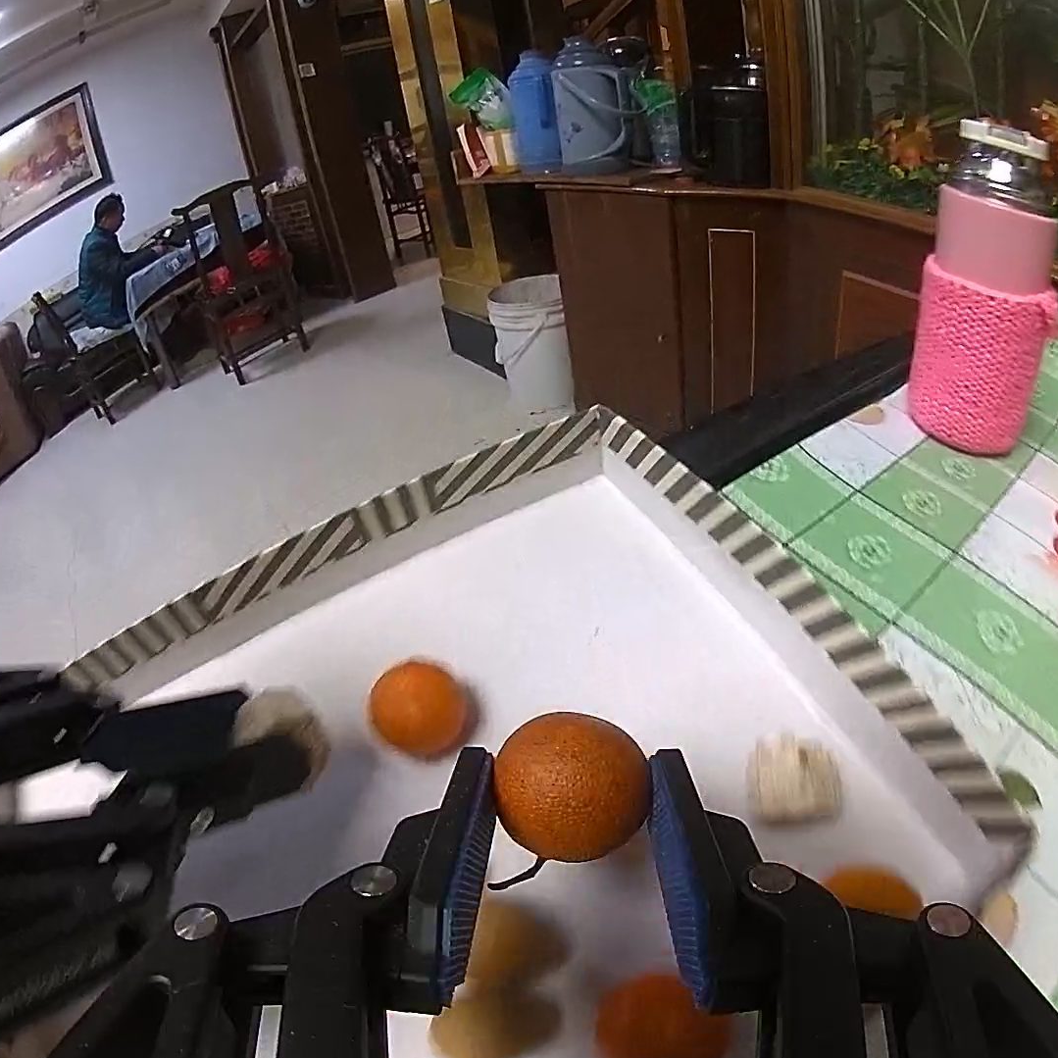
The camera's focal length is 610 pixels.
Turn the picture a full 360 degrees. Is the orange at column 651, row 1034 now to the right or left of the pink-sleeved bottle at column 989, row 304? left
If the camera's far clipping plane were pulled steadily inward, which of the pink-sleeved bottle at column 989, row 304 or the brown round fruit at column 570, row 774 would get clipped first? the pink-sleeved bottle
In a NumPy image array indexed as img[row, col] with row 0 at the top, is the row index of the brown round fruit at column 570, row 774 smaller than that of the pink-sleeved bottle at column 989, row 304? no
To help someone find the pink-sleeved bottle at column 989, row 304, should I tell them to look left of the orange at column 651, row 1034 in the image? no
